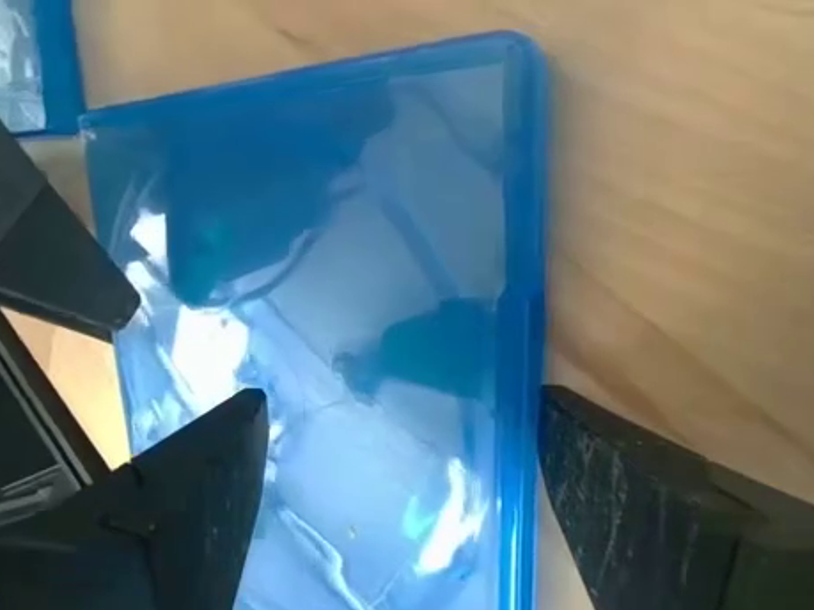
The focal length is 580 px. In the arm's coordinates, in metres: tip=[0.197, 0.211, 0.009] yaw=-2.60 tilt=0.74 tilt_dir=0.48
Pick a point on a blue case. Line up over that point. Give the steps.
Blue case: at (318, 195)
Spot straight below the gripper: (482, 379)
Offset right in the image ≈ -0.045 m
Offset up in the image ≈ 0.036 m
Image right, in the arm's axes = (cos(yaw), sin(yaw)) = (cos(-2.60), sin(-2.60)) = (-0.857, -0.516)
Image up, in the arm's axes = (-sin(yaw), cos(yaw)) = (0.516, -0.857)
Move = offset right × image right + offset up × image up = -0.045 × (-0.857, -0.516) + 0.036 × (0.516, -0.857) = (0.057, -0.008) m
Target = tip + move = (0.197, 0.211) + (0.057, -0.008) = (0.254, 0.203) m
Distance to move = √(0.057² + (-0.008)²) = 0.058 m
Lined up to begin with (within 0.02 m)? 0.058 ≥ 0.02, so no
